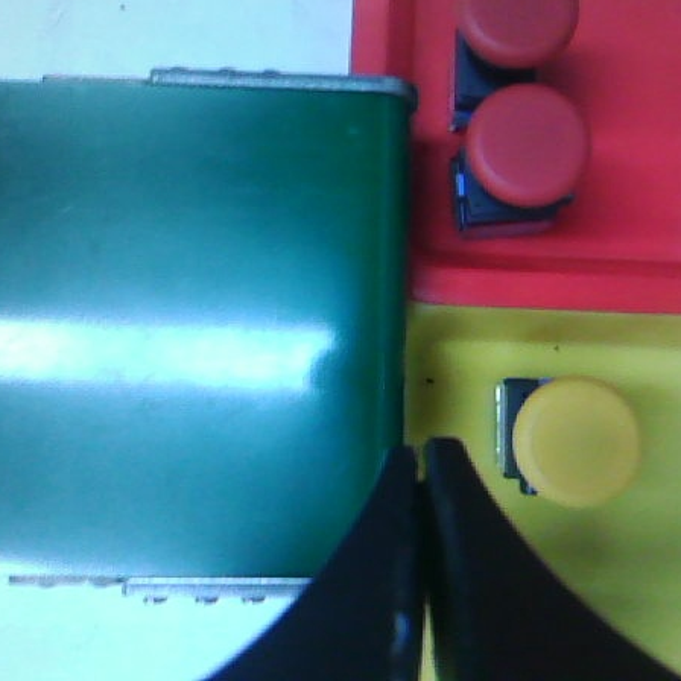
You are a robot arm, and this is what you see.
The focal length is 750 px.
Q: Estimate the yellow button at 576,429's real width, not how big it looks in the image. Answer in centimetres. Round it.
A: 4 centimetres
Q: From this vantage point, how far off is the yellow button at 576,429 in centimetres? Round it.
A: 22 centimetres
